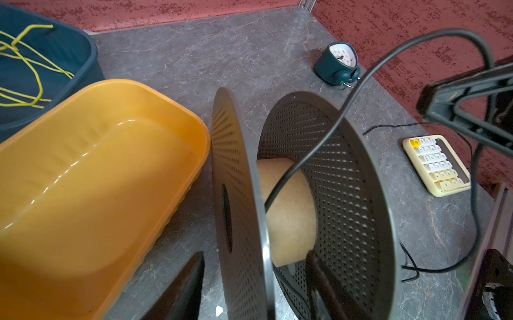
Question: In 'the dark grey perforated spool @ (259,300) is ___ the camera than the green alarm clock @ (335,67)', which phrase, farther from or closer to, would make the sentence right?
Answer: Closer to

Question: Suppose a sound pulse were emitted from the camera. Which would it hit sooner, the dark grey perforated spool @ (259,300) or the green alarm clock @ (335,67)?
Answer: The dark grey perforated spool

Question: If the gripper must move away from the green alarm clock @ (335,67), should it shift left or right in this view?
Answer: Left

